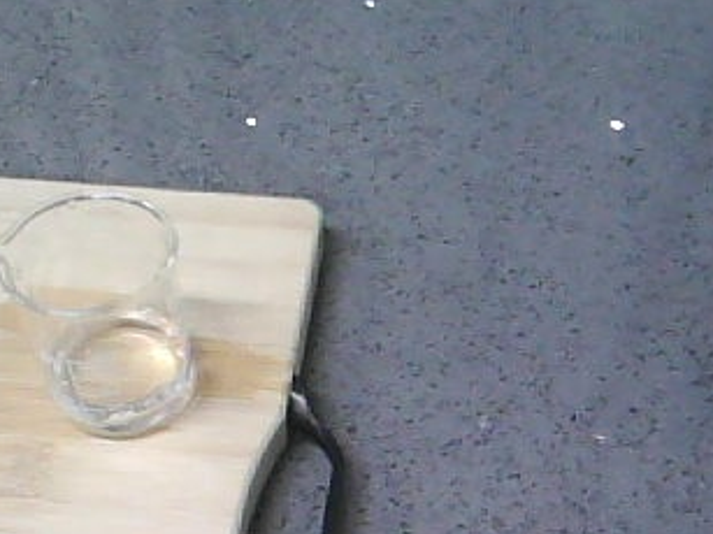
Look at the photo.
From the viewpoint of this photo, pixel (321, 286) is 417 mm away.
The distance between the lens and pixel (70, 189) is 429 mm.
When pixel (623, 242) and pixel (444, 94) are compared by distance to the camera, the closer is pixel (623, 242).
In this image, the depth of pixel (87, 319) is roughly 370 mm.
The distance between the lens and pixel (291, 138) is 477 mm.
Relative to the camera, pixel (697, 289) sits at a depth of 412 mm.
